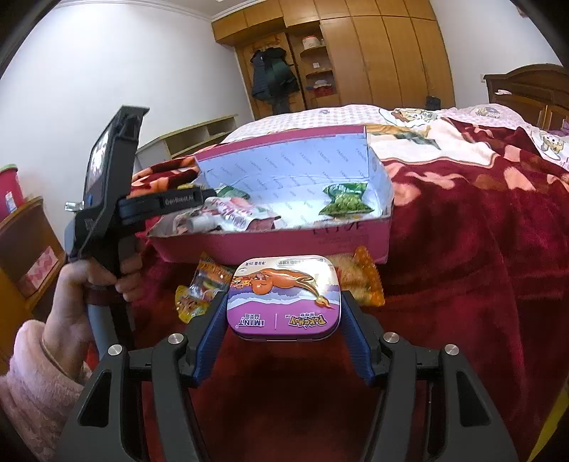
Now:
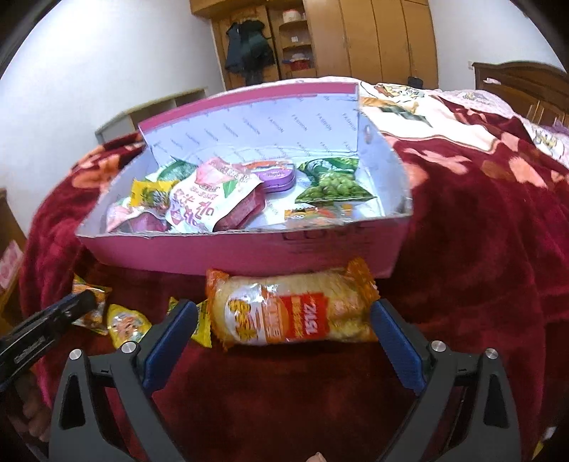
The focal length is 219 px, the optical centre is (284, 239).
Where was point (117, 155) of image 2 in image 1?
[166, 178]
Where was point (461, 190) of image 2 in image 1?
[446, 201]
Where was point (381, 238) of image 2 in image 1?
[373, 232]
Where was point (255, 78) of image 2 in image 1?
[281, 105]
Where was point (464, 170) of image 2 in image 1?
[452, 185]
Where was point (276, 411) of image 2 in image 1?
[305, 351]
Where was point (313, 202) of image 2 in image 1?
[331, 214]
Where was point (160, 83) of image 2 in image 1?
[191, 110]
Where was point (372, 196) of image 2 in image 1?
[372, 209]
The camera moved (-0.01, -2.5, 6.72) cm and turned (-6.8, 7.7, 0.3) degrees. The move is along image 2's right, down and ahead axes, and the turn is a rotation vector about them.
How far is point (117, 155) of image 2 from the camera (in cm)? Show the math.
In image 1: (166, 178)
Lens distortion: too large to triangulate
Depth by eye ≈ 33.4 cm
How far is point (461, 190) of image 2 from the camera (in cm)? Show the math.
In image 1: (446, 201)
Lens distortion: too large to triangulate
Depth by eye ≈ 14.1 cm
